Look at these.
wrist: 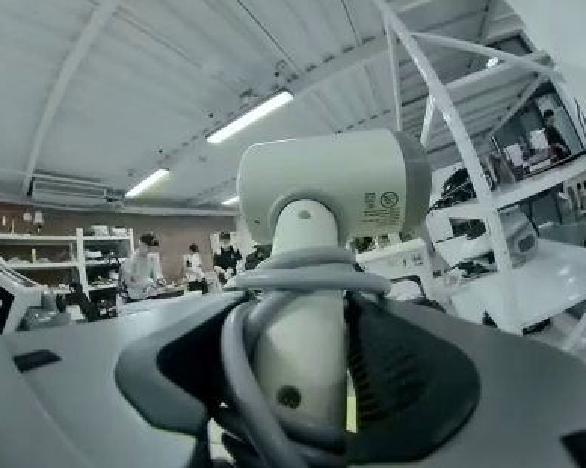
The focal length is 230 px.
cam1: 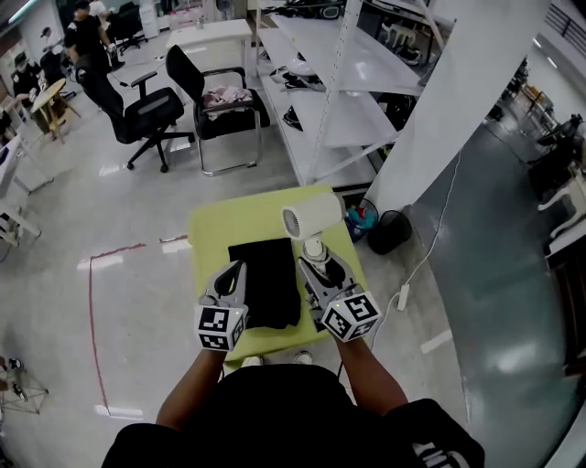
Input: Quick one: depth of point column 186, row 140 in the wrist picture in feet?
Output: 10.3
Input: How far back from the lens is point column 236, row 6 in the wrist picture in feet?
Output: 4.0
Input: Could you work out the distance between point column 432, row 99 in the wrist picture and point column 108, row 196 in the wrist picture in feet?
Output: 17.7
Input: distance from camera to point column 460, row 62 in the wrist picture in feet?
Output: 3.3
